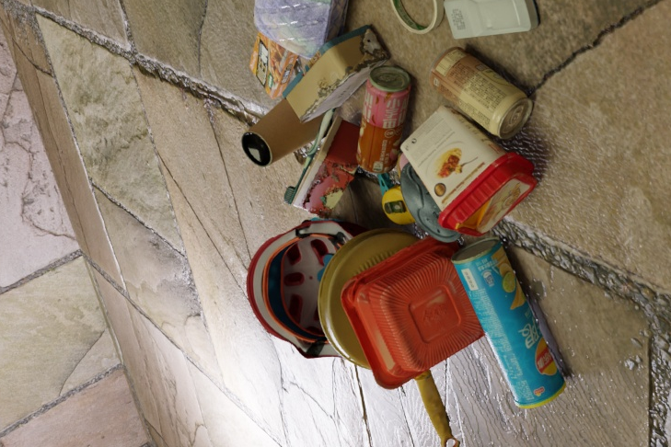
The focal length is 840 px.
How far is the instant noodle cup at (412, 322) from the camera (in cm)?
112.2
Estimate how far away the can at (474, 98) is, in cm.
96.5
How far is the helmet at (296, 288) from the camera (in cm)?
130.5
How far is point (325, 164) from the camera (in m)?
1.221
